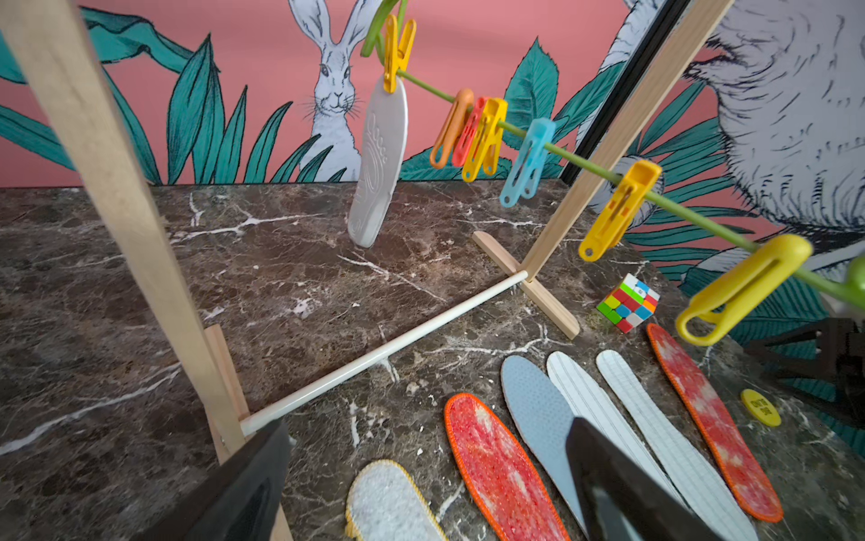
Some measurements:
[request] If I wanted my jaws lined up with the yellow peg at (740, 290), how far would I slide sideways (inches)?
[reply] 5.8 inches to the right
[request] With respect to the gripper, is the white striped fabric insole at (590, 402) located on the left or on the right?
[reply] right
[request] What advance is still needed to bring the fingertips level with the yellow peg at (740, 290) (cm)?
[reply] 5.8 centimeters
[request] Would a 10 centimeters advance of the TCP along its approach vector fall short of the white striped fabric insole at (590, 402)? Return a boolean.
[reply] true
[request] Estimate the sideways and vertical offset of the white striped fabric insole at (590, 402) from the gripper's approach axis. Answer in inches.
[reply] 8.3 inches to the right / 9.3 inches down
